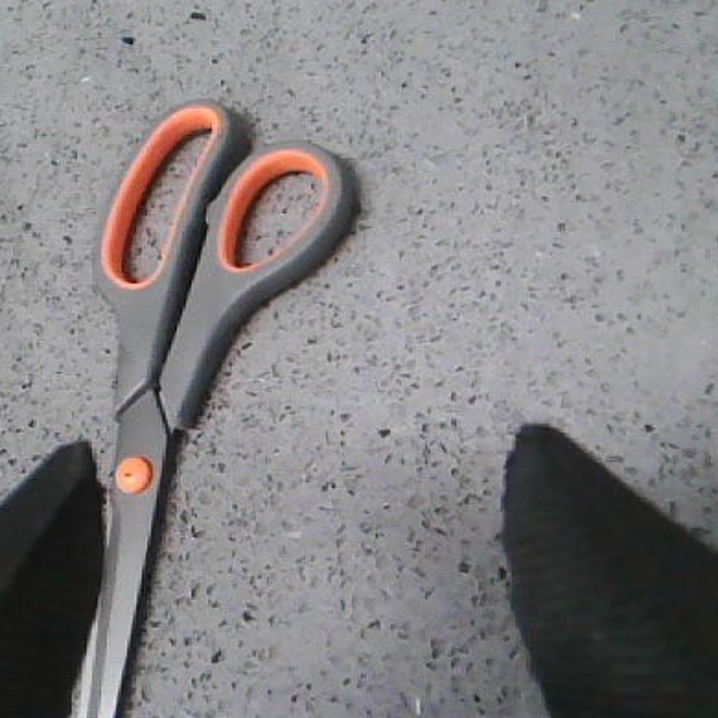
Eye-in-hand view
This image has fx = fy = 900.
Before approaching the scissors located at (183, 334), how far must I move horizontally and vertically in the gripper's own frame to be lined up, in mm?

Left: 35 mm / down: 41 mm

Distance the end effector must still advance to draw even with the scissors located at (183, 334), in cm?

~13.7 cm

